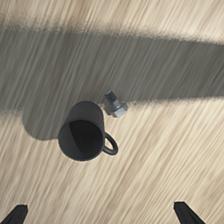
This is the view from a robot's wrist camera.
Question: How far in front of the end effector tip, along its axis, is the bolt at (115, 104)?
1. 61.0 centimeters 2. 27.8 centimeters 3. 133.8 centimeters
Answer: 2

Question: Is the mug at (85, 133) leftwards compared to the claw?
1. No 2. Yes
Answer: 2

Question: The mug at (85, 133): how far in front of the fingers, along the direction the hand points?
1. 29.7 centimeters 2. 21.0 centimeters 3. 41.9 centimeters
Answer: 1

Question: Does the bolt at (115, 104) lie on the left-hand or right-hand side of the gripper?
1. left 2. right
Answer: 2

